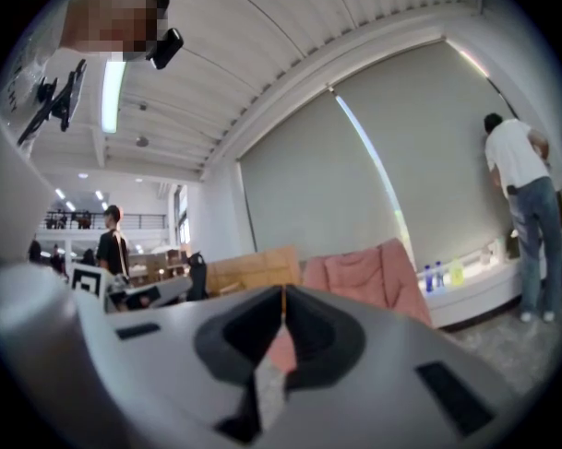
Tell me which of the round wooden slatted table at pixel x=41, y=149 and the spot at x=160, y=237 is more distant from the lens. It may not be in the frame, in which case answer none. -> none
Where in the image do you see a chair, and how far from the camera (in feet)? It may not be in the frame, in which case answer none. -> x=371, y=267, 2.3 ft
